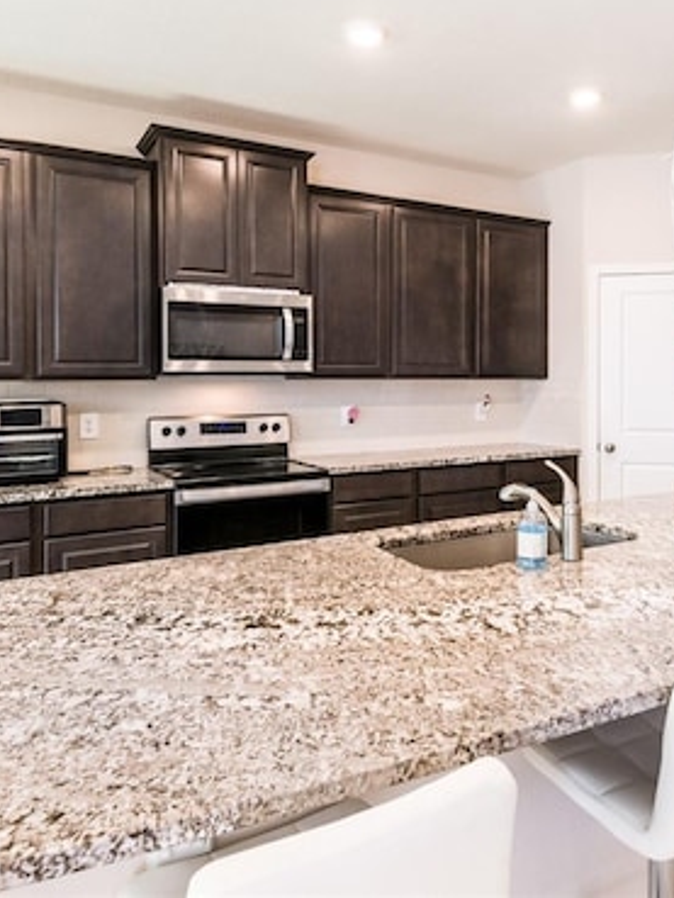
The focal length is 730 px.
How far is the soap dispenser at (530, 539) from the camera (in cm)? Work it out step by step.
Edge pixels: (533, 501), (530, 569)
Real size ≈ 17.2 cm
Size in pixels = √((533 - 530)² + (569 - 501)²) = 68 px
Distance = focal length × real size / size in pixels = 730 × 17.2 / 68 = 184.6 cm
